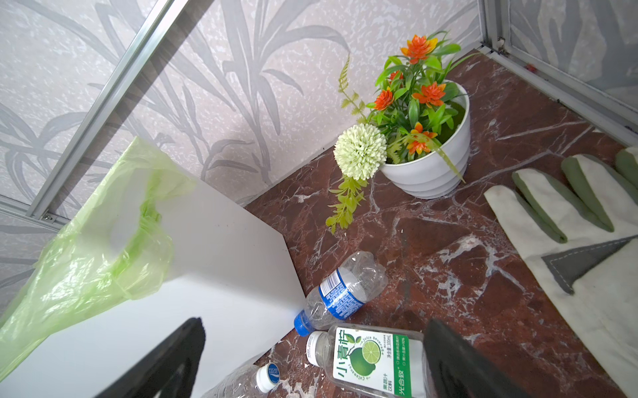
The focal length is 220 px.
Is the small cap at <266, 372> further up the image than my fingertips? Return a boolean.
False.
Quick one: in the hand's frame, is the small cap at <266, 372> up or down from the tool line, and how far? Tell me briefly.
Move 27 centimeters down.
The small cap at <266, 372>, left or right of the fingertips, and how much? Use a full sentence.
Measured sideways from the fingers, the position of the small cap at <266, 372> is 6 centimeters left.
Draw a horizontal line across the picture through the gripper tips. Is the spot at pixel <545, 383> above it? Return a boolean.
False.
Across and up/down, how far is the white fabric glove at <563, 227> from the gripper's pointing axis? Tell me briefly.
Move 27 centimeters right and 4 centimeters down.
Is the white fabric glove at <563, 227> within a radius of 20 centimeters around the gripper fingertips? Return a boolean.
false
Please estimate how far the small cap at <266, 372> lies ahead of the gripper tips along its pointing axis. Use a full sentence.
Along the gripper's pointing direction, the small cap at <266, 372> lies ahead of the fingertips by 13 centimeters.
